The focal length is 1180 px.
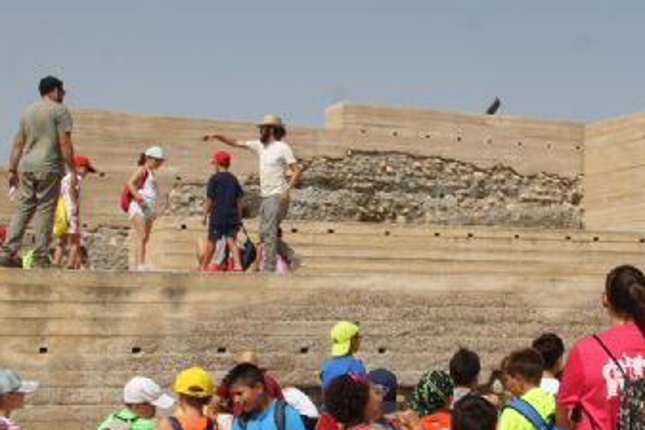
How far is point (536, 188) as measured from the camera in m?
21.3

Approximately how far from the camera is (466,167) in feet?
69.3

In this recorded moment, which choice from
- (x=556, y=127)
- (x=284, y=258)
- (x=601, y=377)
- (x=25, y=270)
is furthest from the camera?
(x=556, y=127)

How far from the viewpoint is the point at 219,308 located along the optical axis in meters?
9.86

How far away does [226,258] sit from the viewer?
1121 centimetres

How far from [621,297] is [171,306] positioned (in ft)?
19.6

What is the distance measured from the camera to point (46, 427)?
9.32 metres

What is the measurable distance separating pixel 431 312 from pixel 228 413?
10.7 feet

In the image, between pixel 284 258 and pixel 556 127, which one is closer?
pixel 284 258

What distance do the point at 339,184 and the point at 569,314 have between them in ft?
31.9

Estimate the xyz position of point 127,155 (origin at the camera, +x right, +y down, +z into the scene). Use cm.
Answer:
(-297, -90, 1834)

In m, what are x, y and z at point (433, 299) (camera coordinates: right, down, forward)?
(0.99, 0.75, 10.52)

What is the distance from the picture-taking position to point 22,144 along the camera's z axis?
9.56m

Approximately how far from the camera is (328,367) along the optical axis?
6.62 m

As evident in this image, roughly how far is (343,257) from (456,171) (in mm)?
6868

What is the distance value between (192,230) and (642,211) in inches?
360

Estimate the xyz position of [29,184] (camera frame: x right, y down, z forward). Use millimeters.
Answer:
(-2328, -239, 9632)

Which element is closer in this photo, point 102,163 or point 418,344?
point 418,344

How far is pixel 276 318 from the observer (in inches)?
393

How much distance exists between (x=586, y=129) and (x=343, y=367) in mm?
16085

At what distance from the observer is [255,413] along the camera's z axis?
19.1ft

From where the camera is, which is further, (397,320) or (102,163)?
(102,163)

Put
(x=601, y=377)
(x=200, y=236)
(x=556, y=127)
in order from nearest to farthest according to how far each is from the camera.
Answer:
(x=601, y=377), (x=200, y=236), (x=556, y=127)
